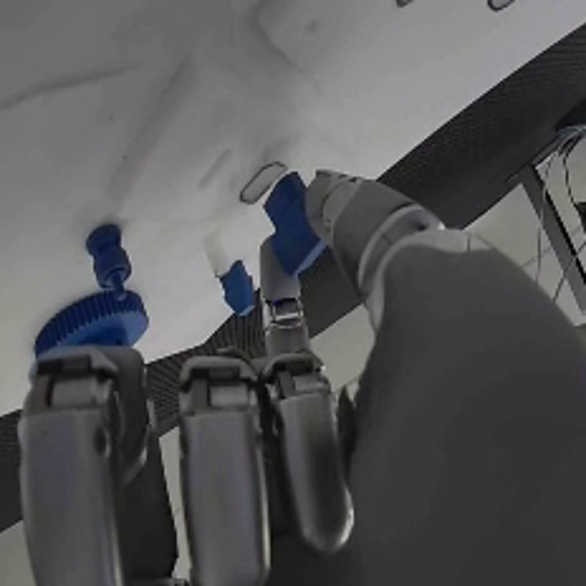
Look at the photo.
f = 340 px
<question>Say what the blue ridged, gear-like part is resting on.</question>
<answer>The white tabletop.</answer>
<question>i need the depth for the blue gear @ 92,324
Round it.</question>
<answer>It's about 0.15 m away.</answer>
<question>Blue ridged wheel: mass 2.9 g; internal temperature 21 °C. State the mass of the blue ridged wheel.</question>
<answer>2.9 g</answer>
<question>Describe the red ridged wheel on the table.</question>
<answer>The ridged wheel on the table is blue, not red.</answer>
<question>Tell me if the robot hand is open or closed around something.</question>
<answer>It is closed, pinching a blue object between its thumb and a finger.</answer>
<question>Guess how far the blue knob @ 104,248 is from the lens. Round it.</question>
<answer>Around 0.12 m.</answer>
